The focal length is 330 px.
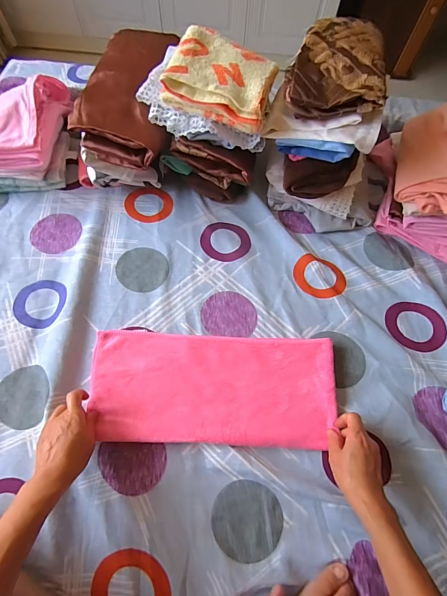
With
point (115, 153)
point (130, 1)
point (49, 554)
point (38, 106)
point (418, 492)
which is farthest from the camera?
point (130, 1)

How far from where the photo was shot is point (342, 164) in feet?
1.768

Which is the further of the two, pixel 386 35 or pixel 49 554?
pixel 386 35

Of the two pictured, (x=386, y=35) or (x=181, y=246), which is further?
(x=386, y=35)

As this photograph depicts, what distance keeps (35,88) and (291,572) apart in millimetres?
876

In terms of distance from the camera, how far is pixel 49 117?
62.8cm

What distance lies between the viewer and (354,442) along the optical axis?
418mm

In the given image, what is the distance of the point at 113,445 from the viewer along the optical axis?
0.467 metres

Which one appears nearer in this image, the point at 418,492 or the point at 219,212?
the point at 418,492

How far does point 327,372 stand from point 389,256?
10.18 inches

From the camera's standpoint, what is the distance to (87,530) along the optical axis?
42.3 centimetres

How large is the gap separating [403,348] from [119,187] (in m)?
0.610

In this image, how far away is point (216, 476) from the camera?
1.487ft

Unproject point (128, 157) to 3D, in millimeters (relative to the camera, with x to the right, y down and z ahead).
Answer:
(-157, -232, 537)

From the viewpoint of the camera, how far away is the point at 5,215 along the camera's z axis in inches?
24.85

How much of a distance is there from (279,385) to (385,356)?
0.607 feet

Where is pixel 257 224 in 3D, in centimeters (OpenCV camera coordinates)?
(6.6, -14.4, 63.4)

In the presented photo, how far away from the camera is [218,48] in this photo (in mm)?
512

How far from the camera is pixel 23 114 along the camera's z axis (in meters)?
0.597

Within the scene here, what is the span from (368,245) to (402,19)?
4.131 ft

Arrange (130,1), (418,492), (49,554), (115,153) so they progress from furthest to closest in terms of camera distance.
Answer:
(130,1) > (115,153) > (418,492) > (49,554)

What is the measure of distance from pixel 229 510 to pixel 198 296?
324 mm

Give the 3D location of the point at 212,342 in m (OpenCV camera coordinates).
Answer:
(-0.018, 0.072, 0.523)
